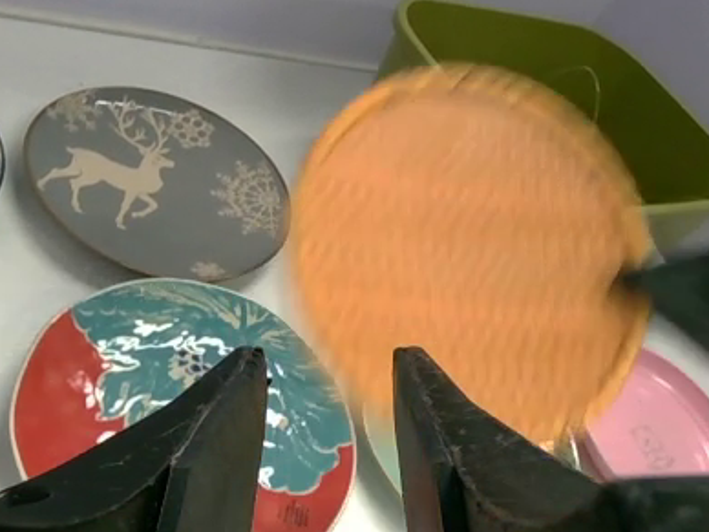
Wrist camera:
As far as I can tell, the point at 300,141 is 71.5 cm from the camera.
As far as I can tell, the point at 147,271 is 50.3 cm from the camera.
As far as I can tell, the point at 543,461 is 8.5 cm from the camera.
